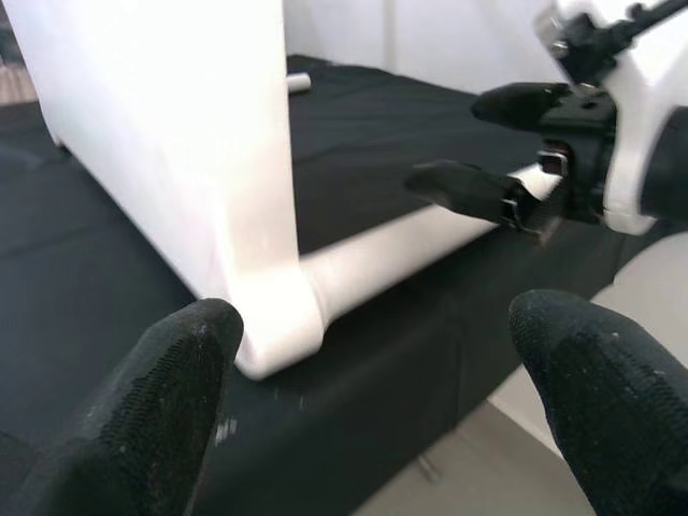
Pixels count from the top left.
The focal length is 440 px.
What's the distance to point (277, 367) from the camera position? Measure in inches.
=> 8.3
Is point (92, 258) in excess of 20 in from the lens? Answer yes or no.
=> No
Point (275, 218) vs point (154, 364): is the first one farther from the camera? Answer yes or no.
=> Yes
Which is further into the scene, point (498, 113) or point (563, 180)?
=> point (498, 113)
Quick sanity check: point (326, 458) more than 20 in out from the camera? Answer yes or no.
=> No
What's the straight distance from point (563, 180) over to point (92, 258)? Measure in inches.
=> 12.3
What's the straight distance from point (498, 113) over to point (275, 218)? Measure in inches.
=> 6.3
